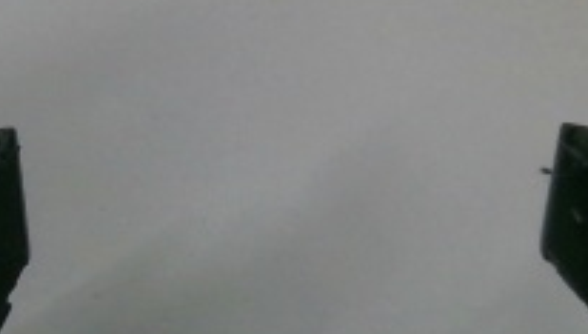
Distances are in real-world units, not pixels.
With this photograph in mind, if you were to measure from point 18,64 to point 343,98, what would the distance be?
0.085 metres

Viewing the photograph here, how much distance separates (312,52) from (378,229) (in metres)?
0.053

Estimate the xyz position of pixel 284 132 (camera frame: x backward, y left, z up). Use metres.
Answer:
(-0.155, 0.003, 0.009)

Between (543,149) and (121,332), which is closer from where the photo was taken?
(121,332)

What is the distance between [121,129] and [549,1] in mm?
134

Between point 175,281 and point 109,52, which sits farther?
point 109,52

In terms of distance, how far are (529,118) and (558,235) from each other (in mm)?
78

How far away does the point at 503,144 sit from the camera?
0.163 m

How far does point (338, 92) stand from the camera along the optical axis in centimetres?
16.4

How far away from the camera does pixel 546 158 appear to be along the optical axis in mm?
163

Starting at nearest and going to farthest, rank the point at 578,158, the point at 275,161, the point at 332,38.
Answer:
the point at 578,158 → the point at 275,161 → the point at 332,38

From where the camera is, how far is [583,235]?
0.302 feet

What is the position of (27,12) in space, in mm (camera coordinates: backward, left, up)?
(-162, 74, 43)

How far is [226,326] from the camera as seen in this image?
5.04 inches

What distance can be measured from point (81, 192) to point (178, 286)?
0.032 meters

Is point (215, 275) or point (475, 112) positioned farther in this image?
point (475, 112)

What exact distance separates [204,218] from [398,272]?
0.044 m

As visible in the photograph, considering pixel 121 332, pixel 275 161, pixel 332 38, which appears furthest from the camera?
pixel 332 38

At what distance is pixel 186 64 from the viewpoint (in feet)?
0.528

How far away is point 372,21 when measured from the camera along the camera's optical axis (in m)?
0.179

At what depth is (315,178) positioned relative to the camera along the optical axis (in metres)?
0.150

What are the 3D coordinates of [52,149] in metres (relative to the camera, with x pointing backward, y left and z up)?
(-0.142, 0.058, 0.004)

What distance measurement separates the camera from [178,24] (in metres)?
0.168
